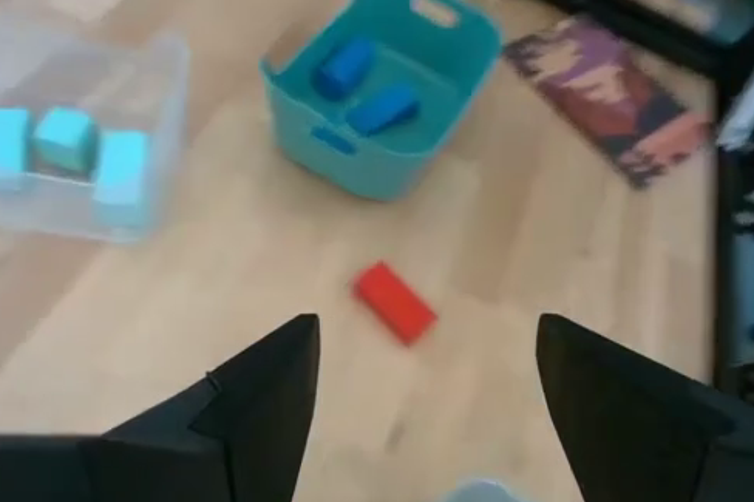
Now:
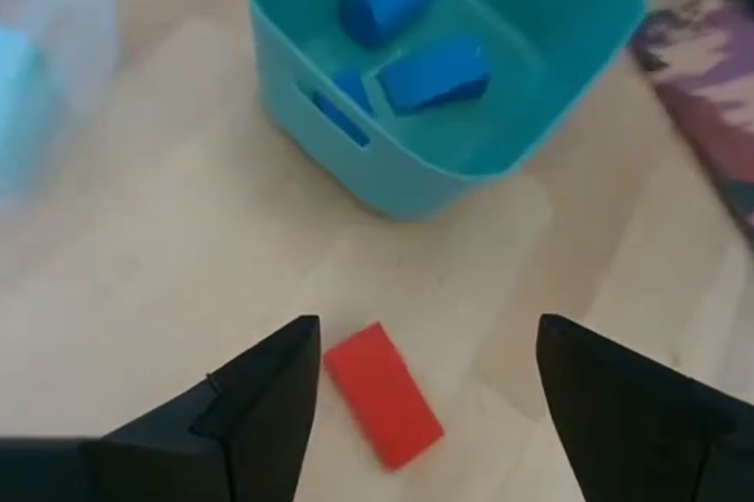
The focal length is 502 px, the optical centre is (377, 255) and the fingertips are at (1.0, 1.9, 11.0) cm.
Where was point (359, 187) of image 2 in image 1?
[352, 183]
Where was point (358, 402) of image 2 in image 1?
[377, 305]
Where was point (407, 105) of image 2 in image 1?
[370, 129]
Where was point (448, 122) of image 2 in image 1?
[398, 134]
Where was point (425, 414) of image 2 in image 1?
[422, 306]
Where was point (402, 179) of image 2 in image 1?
[376, 169]
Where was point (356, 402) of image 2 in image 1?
[375, 305]
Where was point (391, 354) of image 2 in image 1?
[393, 276]
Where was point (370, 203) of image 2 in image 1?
[360, 193]
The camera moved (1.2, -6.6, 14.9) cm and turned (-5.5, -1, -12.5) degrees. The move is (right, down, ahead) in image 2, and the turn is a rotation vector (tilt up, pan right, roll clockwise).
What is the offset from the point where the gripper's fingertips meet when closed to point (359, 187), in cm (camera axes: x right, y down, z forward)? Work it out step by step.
Same point in image 1: (352, 183)
Lens distortion: small
With the camera's turn undone = (352, 183) rotated by (5.5, 1, 12.5) degrees = (382, 131)
Parallax in y = 131 - 187 = -56 px
Pixels from centre = 131 - 255 = -124 px
Depth = (focal length * move down - pixels from centre * move ahead) / parallax = (502 * (-6.6) - (-124) * 14.9) / (-56) = (-3313.2 - (-1847.6)) / (-56) = -1465.6 / (-56) = 26.2 cm
Right of the camera = (x - centre x) * depth / focal length = (359 - 377) * 26.2 / 502 = -0.9 cm
Down from the camera = (y - centre y) * depth / focal length = (187 - 255) * 26.2 / 502 = -3.5 cm
From the fingertips = (right, down, depth) - fingertips = (-0.9, -3.5, 26.2) - (1.0, 1.9, 11.0) = (-1.9, -5.4, 15.2) cm
Between the fingers? no
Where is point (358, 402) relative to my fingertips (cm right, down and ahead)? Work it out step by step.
Same point in image 1: (377, 305)
Lens distortion: small
With the camera's turn undone = (377, 305) rotated by (5.5, 1, 12.5) degrees = (380, 257)
Parallax in y = 257 - 402 = -145 px
Pixels from centre = 257 - 255 = 2 px
Depth = (focal length * move down - pixels from centre * move ahead) / parallax = (502 * (-6.6) - 2 * 14.9) / (-145) = (-3313.2 - 29.8) / (-145) = -3343 / (-145) = 23.1 cm
Right of the camera = (x - centre x) * depth / focal length = (358 - 377) * 23.1 / 502 = -0.9 cm
Down from the camera = (y - centre y) * depth / focal length = (402 - 255) * 23.1 / 502 = 6.8 cm
From the fingertips = (right, down, depth) - fingertips = (-0.9, 6.8, 23.1) - (1.0, 1.9, 11.0) = (-1.9, 4.9, 12.1) cm
Between the fingers? no
